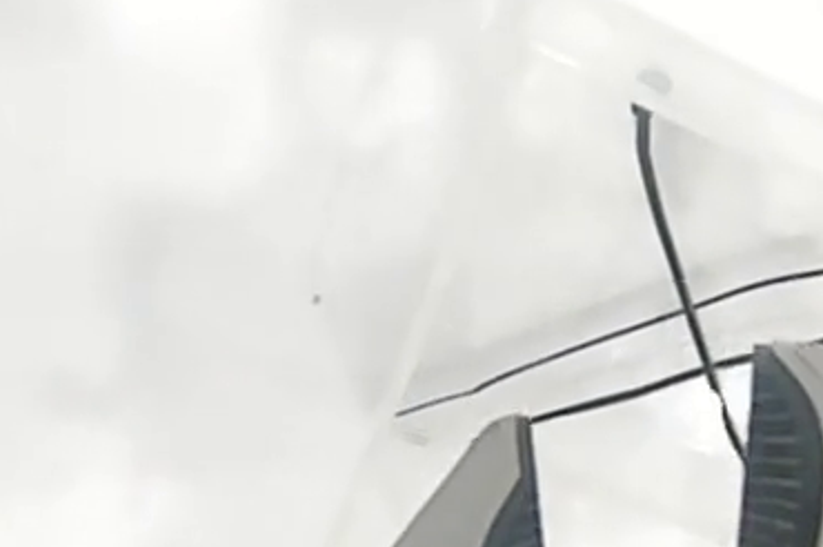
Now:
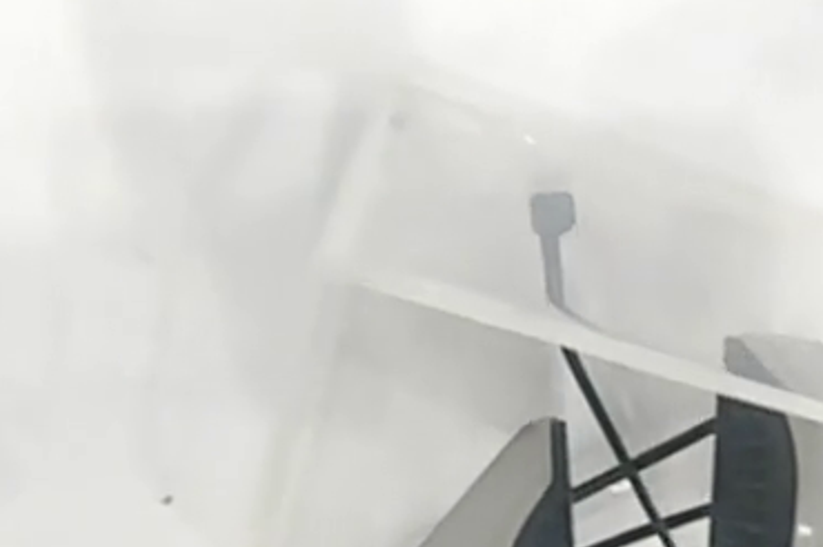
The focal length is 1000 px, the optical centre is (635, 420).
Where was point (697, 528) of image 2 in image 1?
[740, 375]
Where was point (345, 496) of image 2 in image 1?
[456, 325]
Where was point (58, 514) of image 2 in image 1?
[231, 320]
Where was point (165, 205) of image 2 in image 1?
[364, 64]
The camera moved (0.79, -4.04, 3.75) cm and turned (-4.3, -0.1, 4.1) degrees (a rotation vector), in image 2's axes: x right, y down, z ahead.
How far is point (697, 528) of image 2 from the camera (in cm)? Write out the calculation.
In image 1: (740, 375)
Lens distortion: small
With the camera's turn undone = (740, 375) rotated by (4.3, 0.1, -4.1) degrees = (736, 292)
Shift in y = 292 - 528 = -236 px
Pixels from centre = 292 - 420 = -128 px
Depth = (focal length × move down - pixels from centre × move ahead) / shift = (1000 × (-4.04) - (-128) × 3.75) / (-236) = (-4040 - (-480)) / (-236) = -3560 / (-236) = 15.1 cm
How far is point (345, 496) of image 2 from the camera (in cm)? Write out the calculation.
In image 1: (456, 325)
Lens distortion: small
With the camera's turn undone = (456, 325) rotated by (4.3, 0.1, -4.1) degrees = (447, 262)
Shift in y = 262 - 496 = -234 px
Pixels from centre = 262 - 420 = -158 px
Depth = (focal length × move down - pixels from centre × move ahead) / shift = (1000 × (-4.04) - (-158) × 3.75) / (-234) = (-4040 - (-592.5)) / (-234) = -3447.5 / (-234) = 14.7 cm
